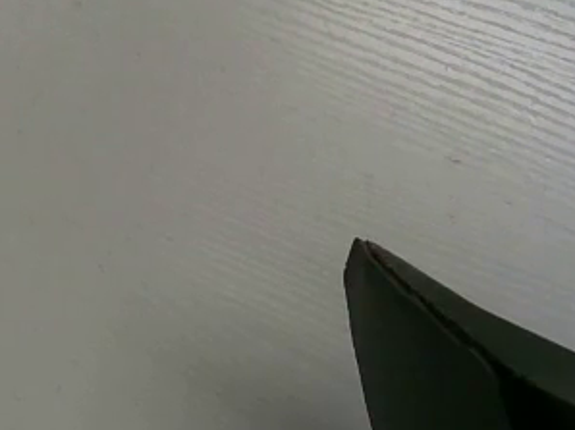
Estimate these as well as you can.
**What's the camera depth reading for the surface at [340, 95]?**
307 millimeters

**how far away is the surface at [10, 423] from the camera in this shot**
352 millimeters

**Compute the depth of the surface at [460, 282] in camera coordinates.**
299 millimeters

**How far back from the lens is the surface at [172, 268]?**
328 millimeters

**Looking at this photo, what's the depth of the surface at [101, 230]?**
337 millimeters

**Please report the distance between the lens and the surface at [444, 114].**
298 millimeters

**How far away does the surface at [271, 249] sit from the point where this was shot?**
317 millimeters

